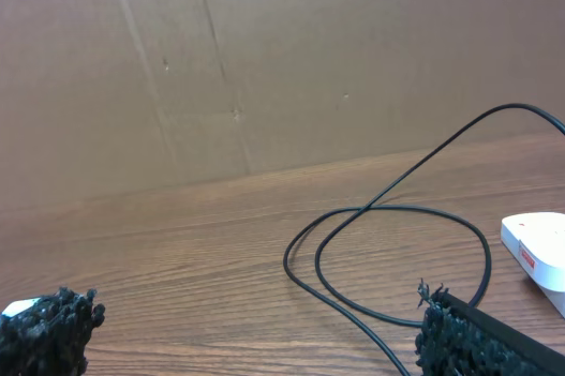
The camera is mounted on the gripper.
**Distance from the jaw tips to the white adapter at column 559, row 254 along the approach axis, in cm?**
15.5 centimeters.

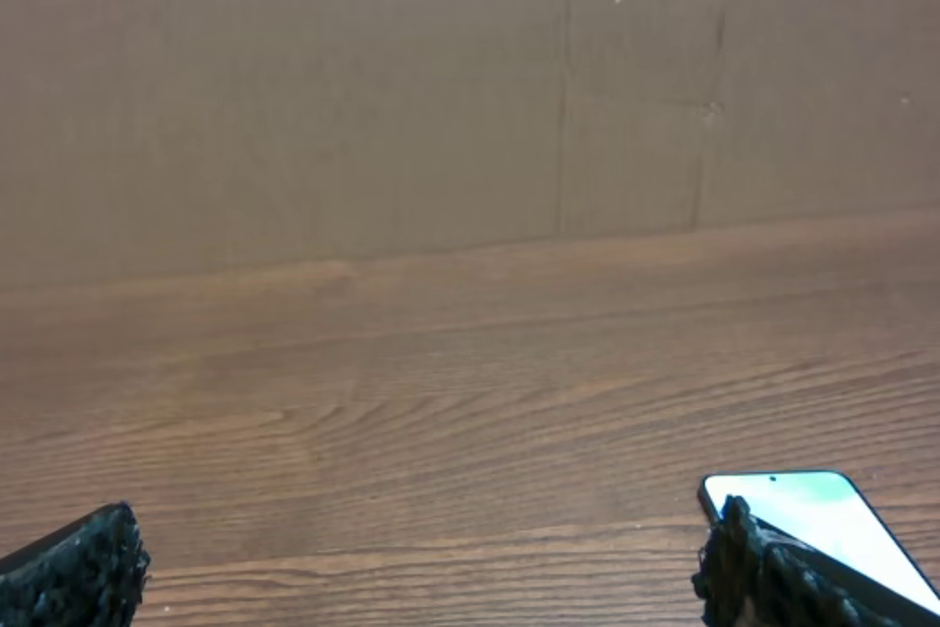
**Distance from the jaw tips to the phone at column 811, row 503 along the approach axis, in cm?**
15.1 centimeters.

